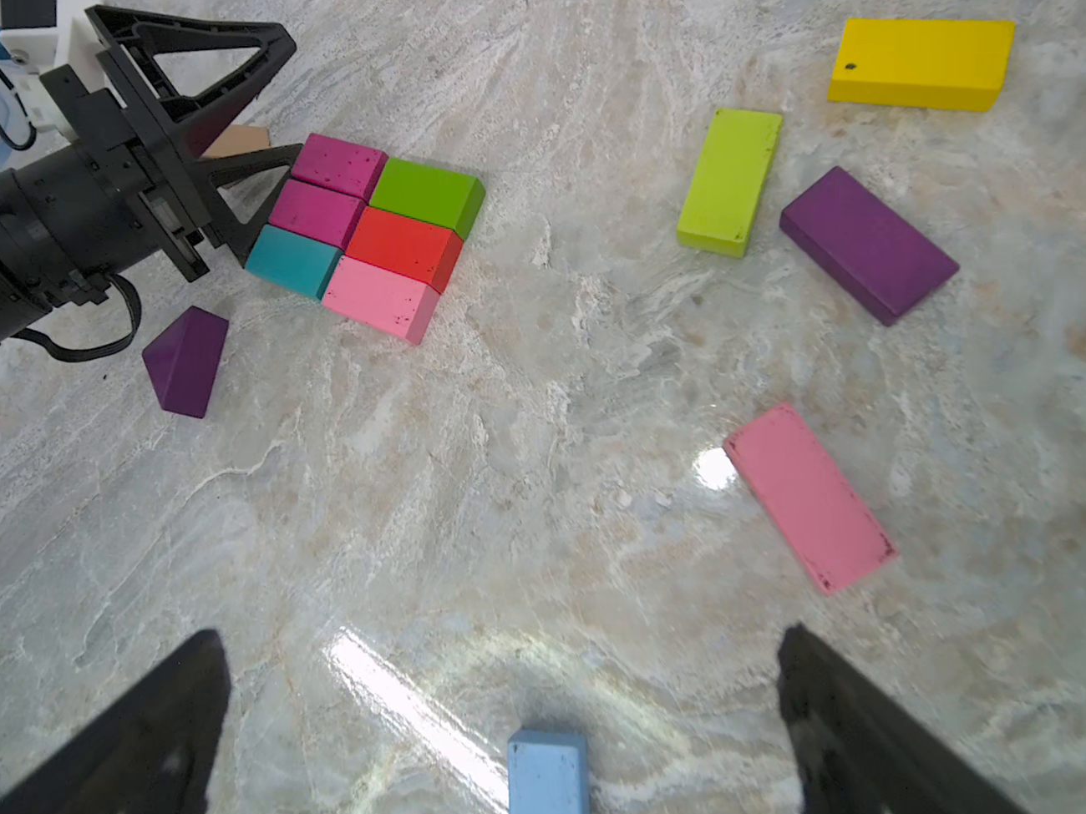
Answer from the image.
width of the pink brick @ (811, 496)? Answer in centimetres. 3.0 centimetres
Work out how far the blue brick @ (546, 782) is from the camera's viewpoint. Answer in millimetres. 209 millimetres
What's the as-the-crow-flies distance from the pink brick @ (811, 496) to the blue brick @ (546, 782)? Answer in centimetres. 13.9 centimetres
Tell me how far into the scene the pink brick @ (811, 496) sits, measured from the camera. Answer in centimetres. 20.6 centimetres
